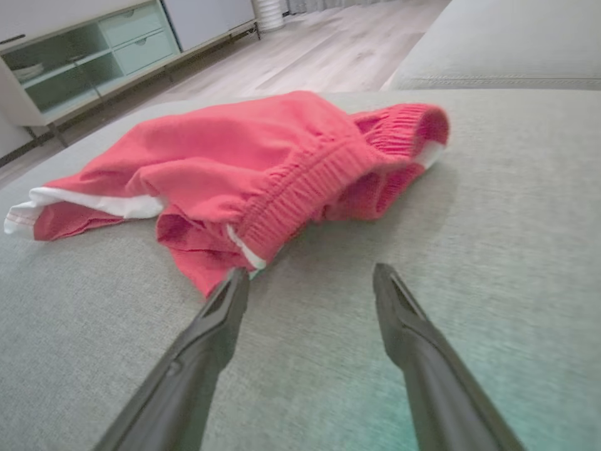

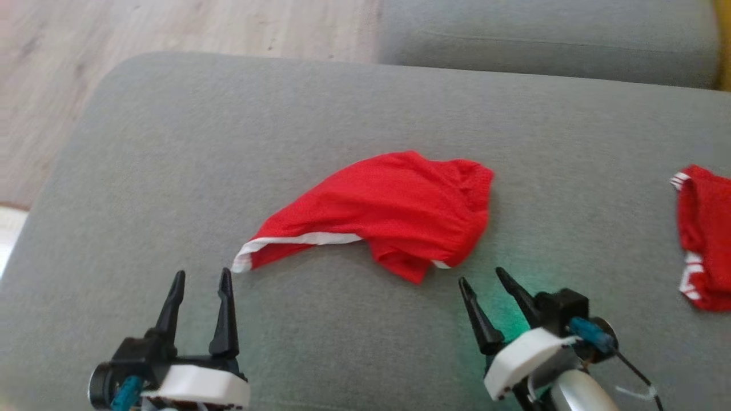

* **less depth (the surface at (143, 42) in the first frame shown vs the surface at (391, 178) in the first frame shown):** the surface at (391, 178) in the first frame shown
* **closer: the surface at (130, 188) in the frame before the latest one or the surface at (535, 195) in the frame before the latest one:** the surface at (535, 195) in the frame before the latest one
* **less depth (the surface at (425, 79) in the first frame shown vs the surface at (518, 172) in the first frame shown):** the surface at (518, 172) in the first frame shown
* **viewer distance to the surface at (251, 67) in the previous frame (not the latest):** 85 in
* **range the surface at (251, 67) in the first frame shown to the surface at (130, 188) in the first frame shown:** 87 in
